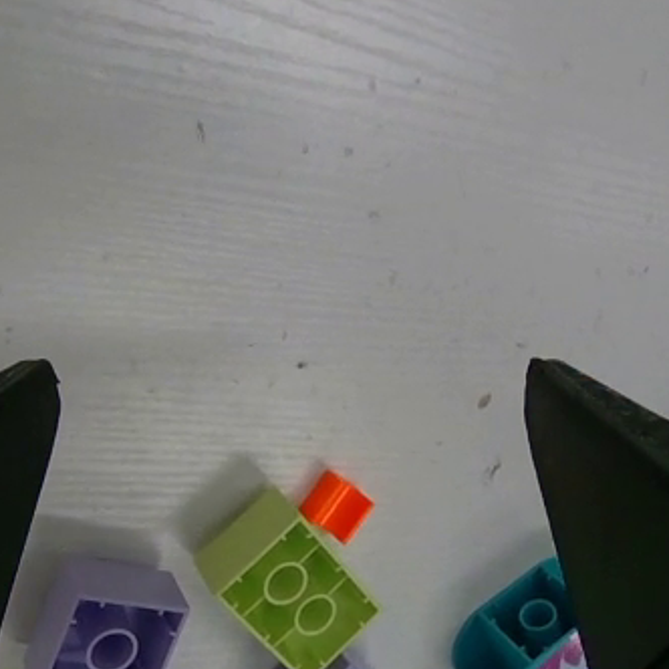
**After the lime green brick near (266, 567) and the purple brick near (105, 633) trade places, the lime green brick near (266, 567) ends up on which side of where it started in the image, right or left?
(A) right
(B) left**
B

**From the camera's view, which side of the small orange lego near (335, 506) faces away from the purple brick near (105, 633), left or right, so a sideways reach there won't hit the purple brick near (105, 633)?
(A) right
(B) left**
A

